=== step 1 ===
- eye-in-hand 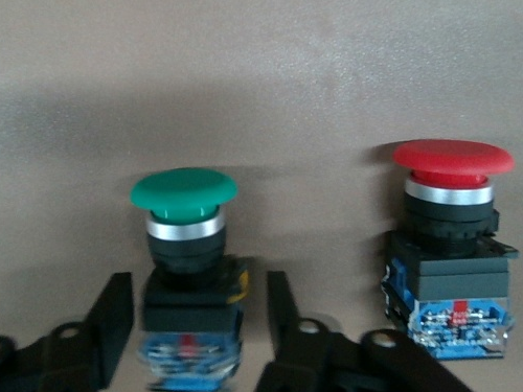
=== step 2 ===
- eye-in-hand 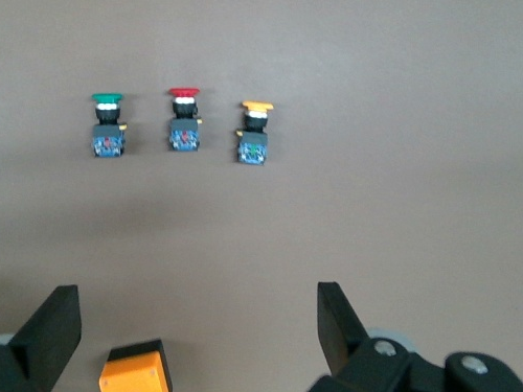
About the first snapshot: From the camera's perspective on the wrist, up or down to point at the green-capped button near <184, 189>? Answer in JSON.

{"result": "up"}

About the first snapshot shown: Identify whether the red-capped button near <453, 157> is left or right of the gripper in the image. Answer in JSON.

{"result": "right"}

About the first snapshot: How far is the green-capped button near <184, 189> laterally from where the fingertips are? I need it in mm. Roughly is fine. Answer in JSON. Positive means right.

{"right_mm": -4}

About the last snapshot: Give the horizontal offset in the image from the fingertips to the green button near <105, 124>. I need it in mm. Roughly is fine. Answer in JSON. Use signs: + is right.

{"right_mm": -132}

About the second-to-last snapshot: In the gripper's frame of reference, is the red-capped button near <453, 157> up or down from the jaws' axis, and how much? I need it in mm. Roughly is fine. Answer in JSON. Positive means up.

{"up_mm": 58}

